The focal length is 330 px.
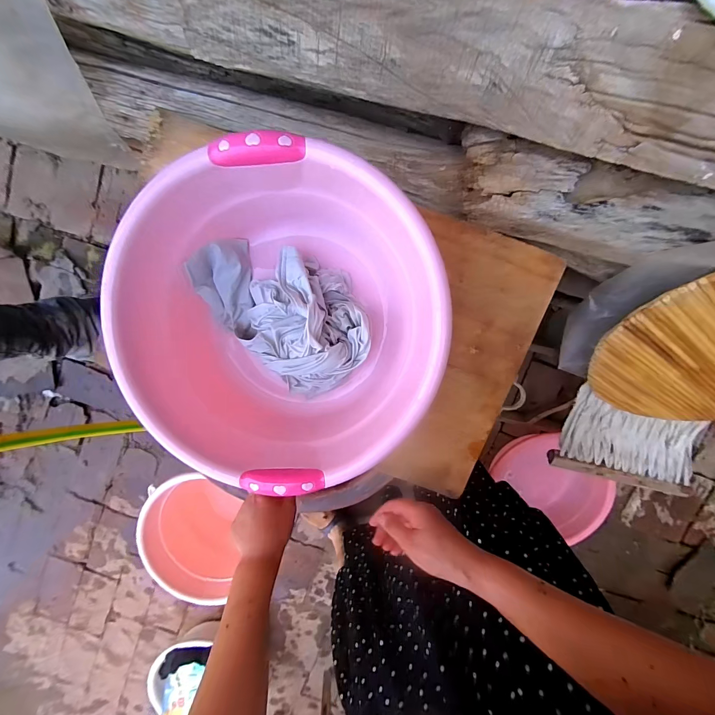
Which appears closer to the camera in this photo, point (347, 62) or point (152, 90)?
point (347, 62)

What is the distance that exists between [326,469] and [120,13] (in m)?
0.641

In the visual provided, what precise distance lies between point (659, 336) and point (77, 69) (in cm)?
96.9

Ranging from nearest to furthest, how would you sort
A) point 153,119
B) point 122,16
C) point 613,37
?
point 613,37 → point 122,16 → point 153,119

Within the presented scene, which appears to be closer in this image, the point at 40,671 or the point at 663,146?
the point at 663,146

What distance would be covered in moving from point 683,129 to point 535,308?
239 millimetres

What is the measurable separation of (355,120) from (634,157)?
14.88 inches

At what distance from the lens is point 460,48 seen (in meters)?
0.330

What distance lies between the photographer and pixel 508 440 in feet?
3.440

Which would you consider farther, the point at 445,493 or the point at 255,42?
the point at 445,493

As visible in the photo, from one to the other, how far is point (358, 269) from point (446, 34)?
26.9 centimetres

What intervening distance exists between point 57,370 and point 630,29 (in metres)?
1.417

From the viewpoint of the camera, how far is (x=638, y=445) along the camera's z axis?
72.2cm

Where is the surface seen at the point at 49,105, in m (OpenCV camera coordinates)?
(-0.538, -0.440, 0.581)

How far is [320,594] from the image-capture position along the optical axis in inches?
46.69

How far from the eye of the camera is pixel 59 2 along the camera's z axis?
0.431 m

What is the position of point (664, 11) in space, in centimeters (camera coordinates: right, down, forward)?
(26.4, -29.7, 28.6)

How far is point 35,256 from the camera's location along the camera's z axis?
38.26 inches

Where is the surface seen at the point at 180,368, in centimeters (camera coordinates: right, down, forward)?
(-24.6, 1.5, 46.3)

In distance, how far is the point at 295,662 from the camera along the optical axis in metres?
1.250

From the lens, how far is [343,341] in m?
0.476

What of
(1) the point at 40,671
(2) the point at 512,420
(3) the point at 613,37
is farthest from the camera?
(1) the point at 40,671

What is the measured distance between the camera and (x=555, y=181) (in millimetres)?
428
